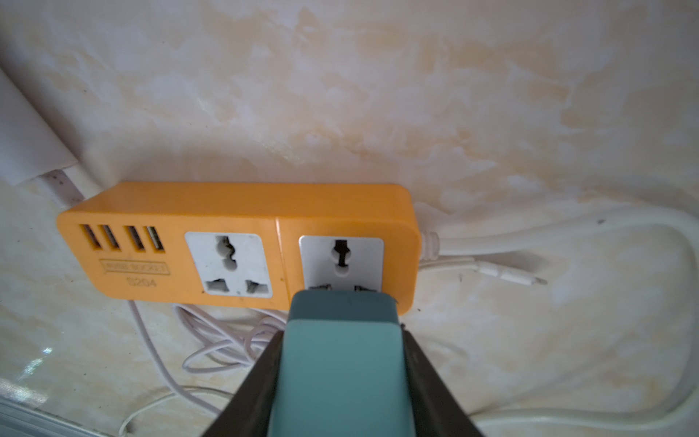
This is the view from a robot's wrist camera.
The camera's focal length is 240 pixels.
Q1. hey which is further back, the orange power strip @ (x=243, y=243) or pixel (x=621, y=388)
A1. Pixel (x=621, y=388)

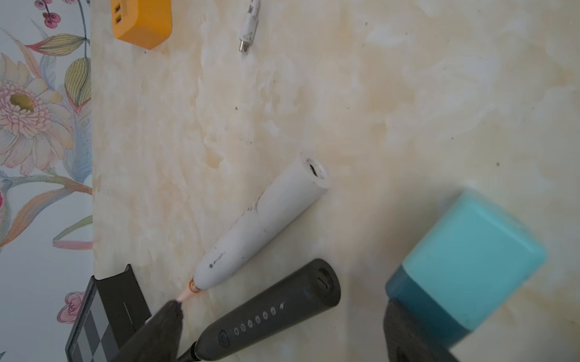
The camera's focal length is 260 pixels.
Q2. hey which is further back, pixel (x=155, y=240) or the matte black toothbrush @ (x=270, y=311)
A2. Pixel (x=155, y=240)

